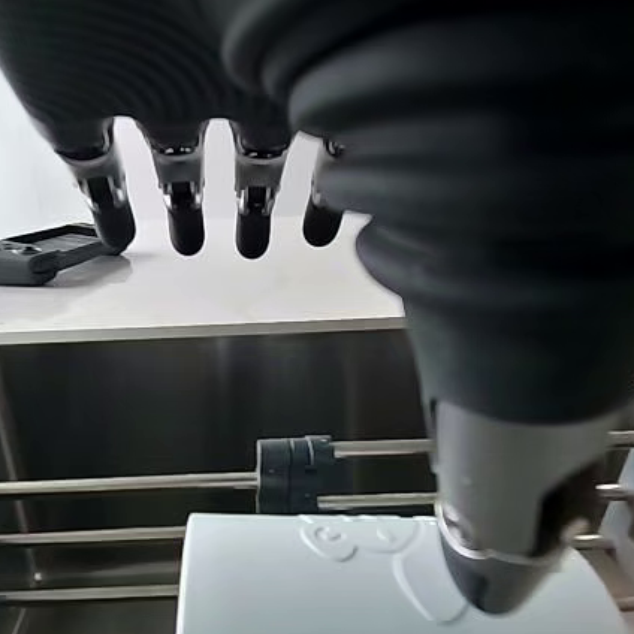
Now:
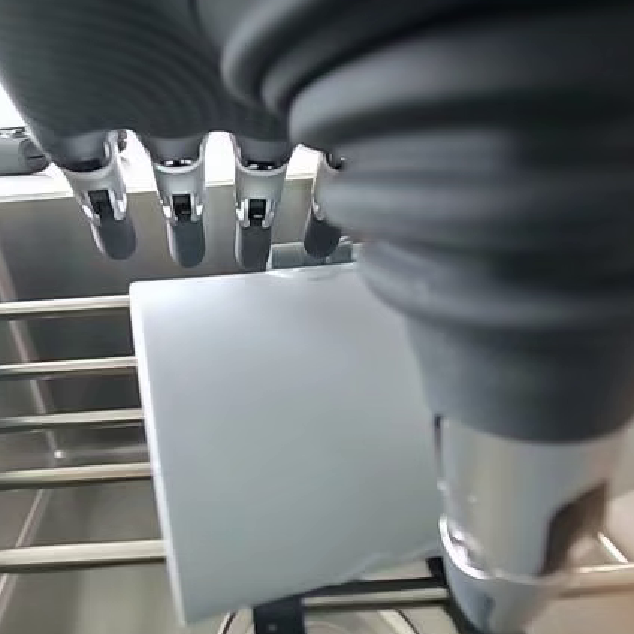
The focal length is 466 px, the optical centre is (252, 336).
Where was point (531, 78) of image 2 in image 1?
on the gripper
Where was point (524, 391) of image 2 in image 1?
on the gripper
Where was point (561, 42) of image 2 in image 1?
on the gripper
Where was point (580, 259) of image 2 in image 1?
on the gripper
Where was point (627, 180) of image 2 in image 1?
on the gripper
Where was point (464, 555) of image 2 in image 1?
on the gripper
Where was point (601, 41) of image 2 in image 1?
on the gripper
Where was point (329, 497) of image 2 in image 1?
out of view
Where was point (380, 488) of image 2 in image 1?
out of view
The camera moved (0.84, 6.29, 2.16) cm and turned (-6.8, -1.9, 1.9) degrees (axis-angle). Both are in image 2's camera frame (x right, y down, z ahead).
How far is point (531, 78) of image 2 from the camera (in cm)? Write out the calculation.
Match in image 1: it moves with the camera, so can't triangulate
Estimated depth ≈ 4.3 cm
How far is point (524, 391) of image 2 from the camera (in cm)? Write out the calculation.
Match in image 1: it moves with the camera, so can't triangulate
Estimated depth ≈ 6.1 cm
